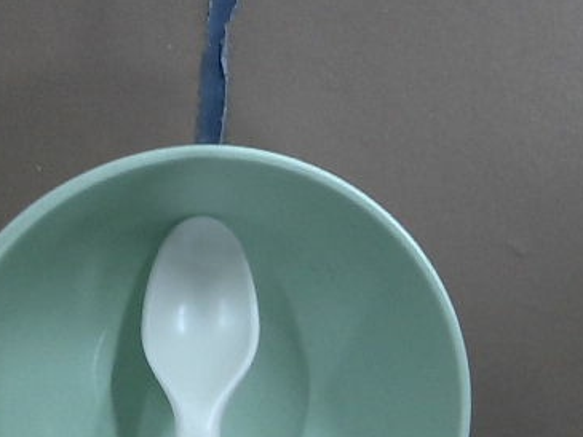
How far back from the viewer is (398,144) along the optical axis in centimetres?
24.8

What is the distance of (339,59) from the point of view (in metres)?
0.241

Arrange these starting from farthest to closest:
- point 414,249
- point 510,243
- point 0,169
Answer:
point 510,243 > point 0,169 > point 414,249

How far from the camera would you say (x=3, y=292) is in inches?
6.79

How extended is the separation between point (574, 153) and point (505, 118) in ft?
0.092

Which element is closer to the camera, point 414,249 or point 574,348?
point 414,249

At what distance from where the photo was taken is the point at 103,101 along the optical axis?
8.72 inches

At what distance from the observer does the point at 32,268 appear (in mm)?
179

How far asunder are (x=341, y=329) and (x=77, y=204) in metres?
0.088

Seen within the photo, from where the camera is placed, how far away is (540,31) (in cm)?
25.9

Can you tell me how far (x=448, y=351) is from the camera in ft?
0.635

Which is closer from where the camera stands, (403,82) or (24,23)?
(24,23)

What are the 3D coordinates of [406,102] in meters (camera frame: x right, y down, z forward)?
(0.036, -0.037, 0.248)

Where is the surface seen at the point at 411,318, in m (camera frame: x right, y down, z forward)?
(0.031, 0.026, 0.198)

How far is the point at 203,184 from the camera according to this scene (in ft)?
0.621

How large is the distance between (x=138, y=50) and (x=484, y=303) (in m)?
0.141

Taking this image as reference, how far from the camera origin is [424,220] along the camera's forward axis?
0.251 m

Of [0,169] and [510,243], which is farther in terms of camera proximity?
[510,243]

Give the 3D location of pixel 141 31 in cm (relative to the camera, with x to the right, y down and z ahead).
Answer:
(-4.5, -5.6, 22.4)

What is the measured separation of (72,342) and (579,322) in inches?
6.81

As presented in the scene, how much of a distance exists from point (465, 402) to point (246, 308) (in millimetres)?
64

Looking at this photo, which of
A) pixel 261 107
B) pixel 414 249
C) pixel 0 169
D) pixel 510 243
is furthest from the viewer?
pixel 510 243

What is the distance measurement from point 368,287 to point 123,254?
70 mm
